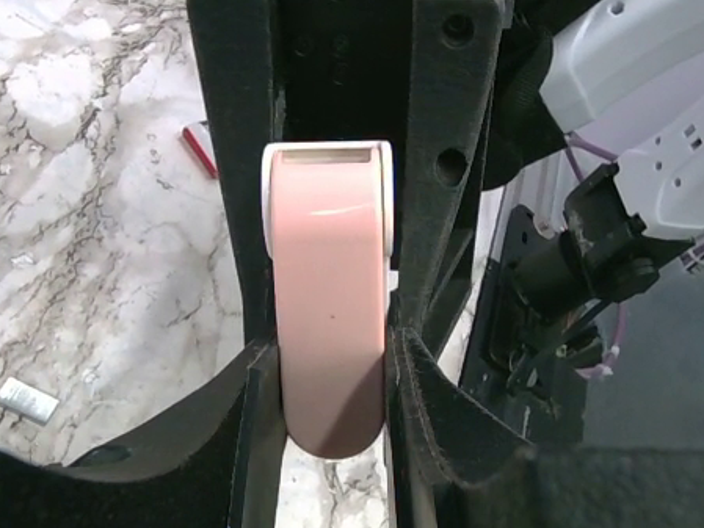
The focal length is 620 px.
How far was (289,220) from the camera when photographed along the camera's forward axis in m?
0.120

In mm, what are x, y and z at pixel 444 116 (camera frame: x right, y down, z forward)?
(23, -36, 149)

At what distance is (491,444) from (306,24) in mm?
113

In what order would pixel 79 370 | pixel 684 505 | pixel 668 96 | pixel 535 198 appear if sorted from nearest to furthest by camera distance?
pixel 684 505 → pixel 79 370 → pixel 535 198 → pixel 668 96

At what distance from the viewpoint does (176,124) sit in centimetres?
41.5

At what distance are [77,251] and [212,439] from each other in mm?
286

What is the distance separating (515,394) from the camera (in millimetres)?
471

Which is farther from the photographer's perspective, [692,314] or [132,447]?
[692,314]

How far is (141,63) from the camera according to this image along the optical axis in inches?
16.63

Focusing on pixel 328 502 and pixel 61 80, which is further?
pixel 61 80

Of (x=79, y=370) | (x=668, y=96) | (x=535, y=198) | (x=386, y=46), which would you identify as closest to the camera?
(x=386, y=46)

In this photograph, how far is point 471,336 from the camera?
483 mm

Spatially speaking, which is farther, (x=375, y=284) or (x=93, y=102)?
(x=93, y=102)

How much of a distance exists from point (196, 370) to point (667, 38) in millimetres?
283

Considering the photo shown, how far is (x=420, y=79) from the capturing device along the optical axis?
5.76 inches

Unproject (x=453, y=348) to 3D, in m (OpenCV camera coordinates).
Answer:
(0.077, 0.064, 0.465)

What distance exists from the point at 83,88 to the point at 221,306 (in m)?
0.163

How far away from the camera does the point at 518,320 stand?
51.1 cm

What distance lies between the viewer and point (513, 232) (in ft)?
1.883

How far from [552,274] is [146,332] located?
321mm

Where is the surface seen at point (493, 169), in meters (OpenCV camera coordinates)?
(0.065, -0.044, 0.283)

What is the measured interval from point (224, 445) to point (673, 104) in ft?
2.452

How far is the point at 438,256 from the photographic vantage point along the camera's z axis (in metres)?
0.161
